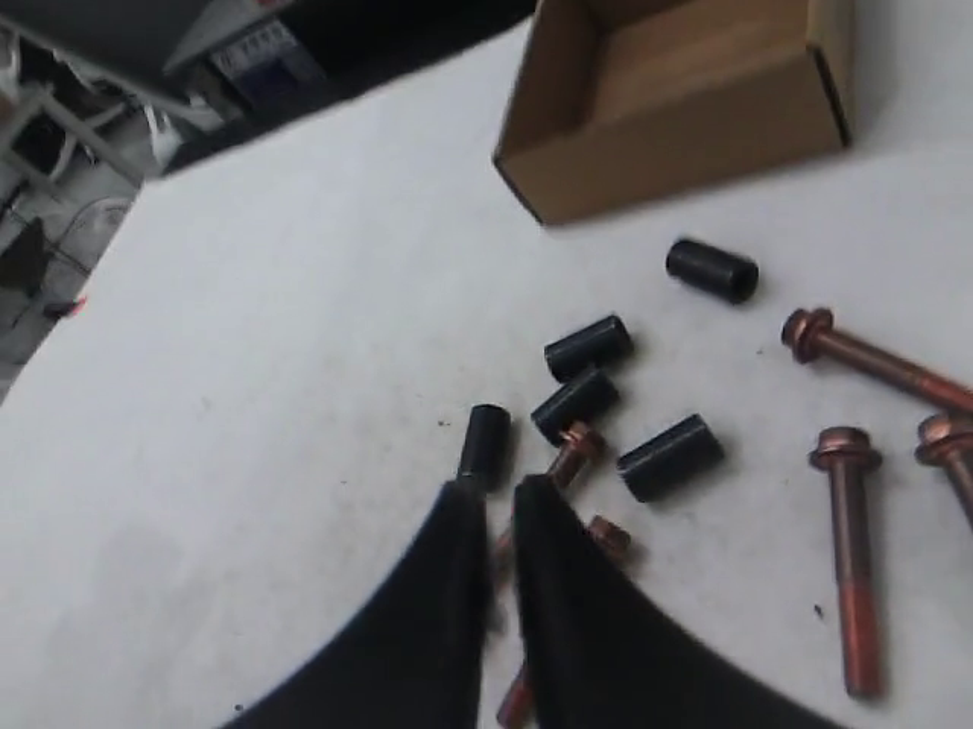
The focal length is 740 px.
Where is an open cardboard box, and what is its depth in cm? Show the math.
Position in the image: (684, 129)
Endpoints: (507, 113), (844, 113)
Size in pixels = 844 - 507 = 337 px
Physical size ≈ 15.0 cm
Depth = focal length · physical size / size in pixels = 740 · 15.0 / 337 = 32.9 cm
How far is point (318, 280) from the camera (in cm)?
47.1
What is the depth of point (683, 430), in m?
0.250
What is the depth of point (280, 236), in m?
0.534
